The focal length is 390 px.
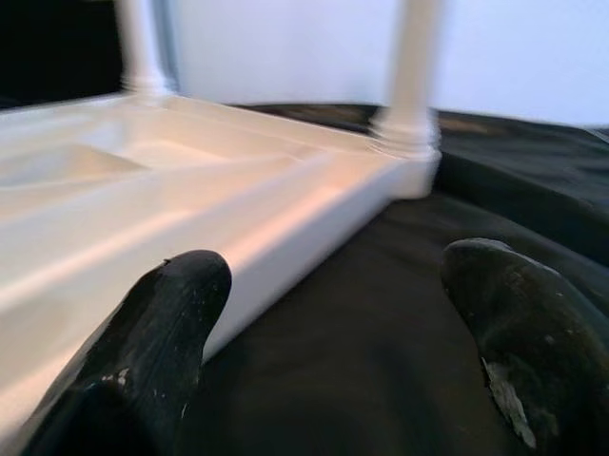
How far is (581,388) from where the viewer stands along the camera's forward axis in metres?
0.058

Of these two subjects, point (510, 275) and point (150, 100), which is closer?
point (510, 275)

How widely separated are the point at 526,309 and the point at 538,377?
12mm

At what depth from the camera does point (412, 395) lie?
14.5 cm

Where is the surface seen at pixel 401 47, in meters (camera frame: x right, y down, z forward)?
(0.071, -0.126, 0.272)

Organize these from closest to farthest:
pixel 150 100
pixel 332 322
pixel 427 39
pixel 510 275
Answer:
pixel 510 275 → pixel 332 322 → pixel 427 39 → pixel 150 100

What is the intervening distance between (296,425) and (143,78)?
428mm

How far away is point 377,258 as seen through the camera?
0.749 feet

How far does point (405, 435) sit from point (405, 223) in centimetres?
15.4

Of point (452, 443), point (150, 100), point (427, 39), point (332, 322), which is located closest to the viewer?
point (452, 443)

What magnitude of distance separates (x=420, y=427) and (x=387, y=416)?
1.1 centimetres

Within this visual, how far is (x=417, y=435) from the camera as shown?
131mm

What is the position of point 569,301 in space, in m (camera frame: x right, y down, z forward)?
(0.046, 0.014, 0.064)

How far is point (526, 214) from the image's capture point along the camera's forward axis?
0.257m

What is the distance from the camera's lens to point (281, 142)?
1.043ft

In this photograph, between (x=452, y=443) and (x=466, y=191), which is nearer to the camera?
(x=452, y=443)

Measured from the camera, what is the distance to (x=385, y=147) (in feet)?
0.928

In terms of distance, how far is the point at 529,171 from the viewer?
0.327 metres

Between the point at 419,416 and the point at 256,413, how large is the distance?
0.194 ft

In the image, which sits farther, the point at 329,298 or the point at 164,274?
the point at 329,298

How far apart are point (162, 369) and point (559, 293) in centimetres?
6.9

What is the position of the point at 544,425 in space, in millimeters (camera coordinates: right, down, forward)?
(42, 35, 65)

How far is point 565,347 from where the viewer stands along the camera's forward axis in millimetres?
61
